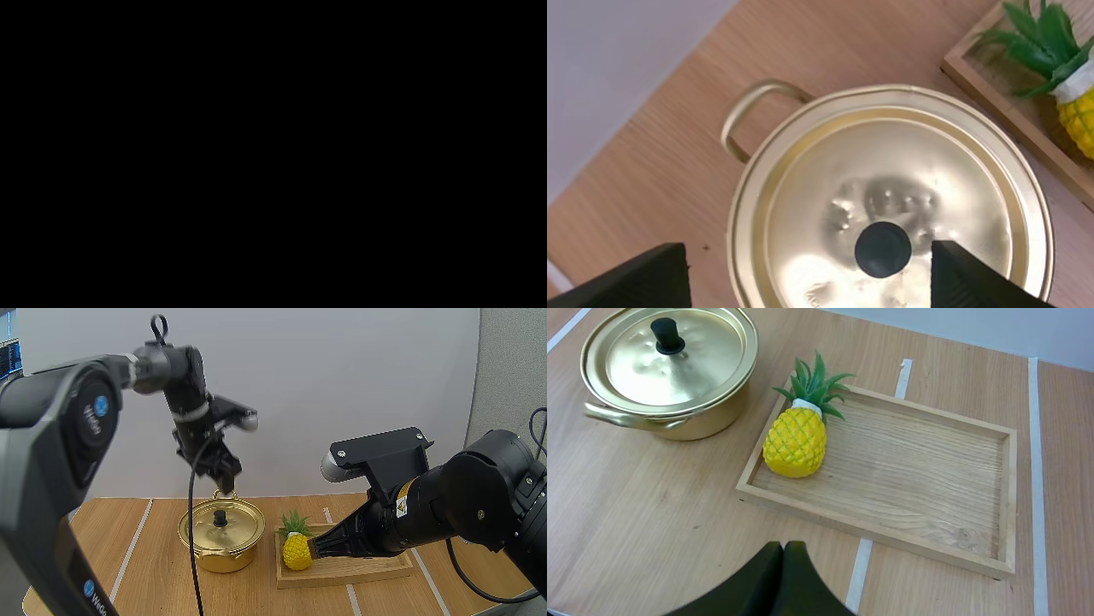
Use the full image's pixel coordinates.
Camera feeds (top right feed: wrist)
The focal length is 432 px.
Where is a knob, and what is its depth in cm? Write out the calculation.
Location: (882, 248)
Opposite edges: (855, 249), (911, 249)
Size in pixels = 911 - 855 = 56 px
Physical size ≈ 2.4 cm
Depth = focal length * physical size / size in pixels = 432 * 2.4 / 56 = 18.5 cm
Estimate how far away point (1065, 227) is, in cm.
25.9
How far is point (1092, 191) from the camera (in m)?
0.245
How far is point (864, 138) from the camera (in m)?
0.198
